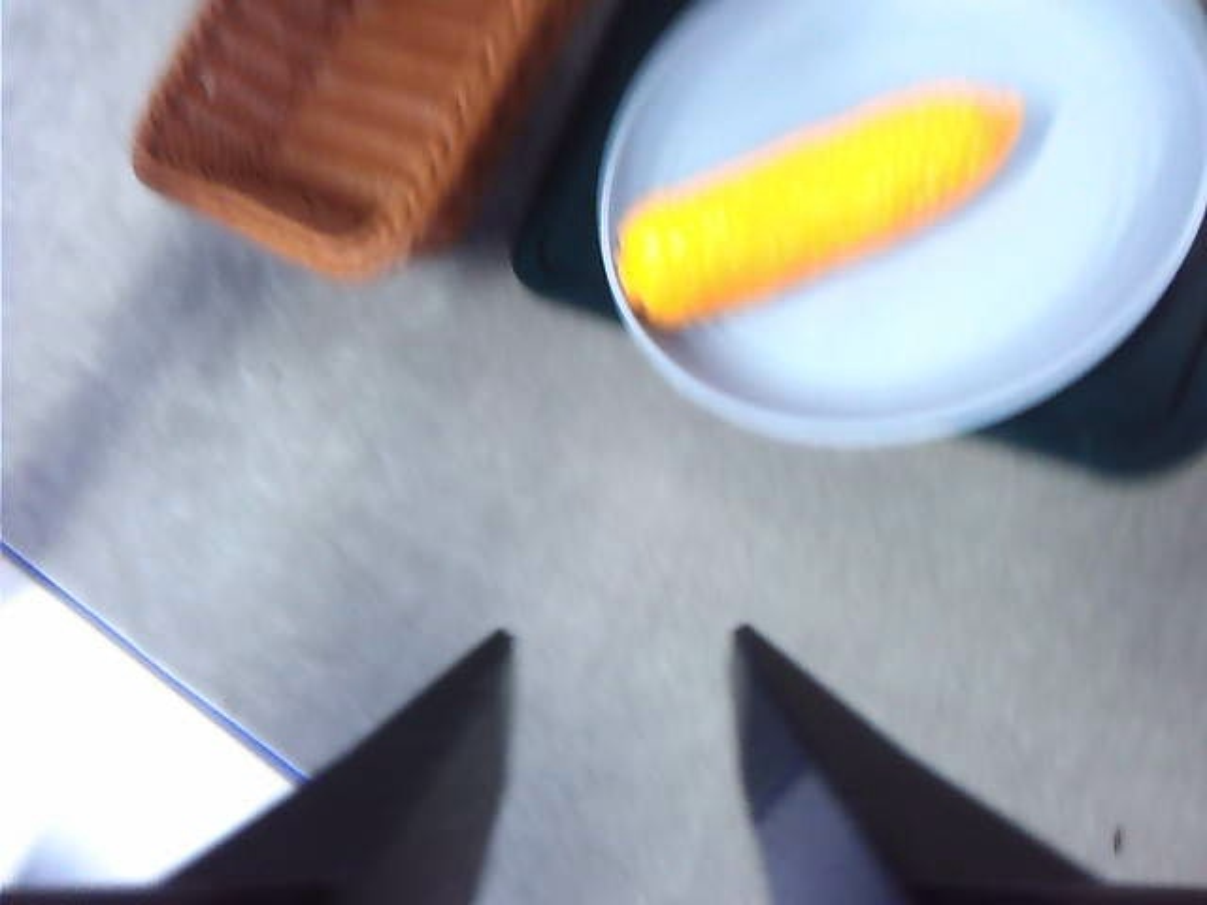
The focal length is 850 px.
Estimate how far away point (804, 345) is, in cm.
31.0
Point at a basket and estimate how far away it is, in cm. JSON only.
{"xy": [349, 114], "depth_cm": 42.8}
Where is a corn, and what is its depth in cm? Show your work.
Location: (821, 197)
Edge pixels: (622, 282), (1023, 118)
Span in the image = sqrt((1023 - 622)**2 + (282 - 118)**2) = 433 px
Physical span ~ 14.0 cm
Distance = focal length * physical span / span in the image = 850 * 14.0 / 433 = 27.5 cm
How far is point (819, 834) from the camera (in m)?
0.081
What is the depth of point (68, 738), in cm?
42.3
